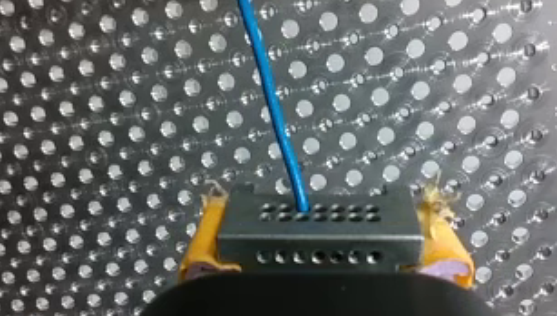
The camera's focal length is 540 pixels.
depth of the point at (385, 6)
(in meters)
The depth is 0.29 m.
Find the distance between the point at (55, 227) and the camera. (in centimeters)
About 36 cm.
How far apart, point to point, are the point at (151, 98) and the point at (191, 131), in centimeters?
About 3 cm apart.
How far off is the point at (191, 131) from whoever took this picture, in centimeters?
31 cm from the camera.
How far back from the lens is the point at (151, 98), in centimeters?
Somewhere near 32 cm.
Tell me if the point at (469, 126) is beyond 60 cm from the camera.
No
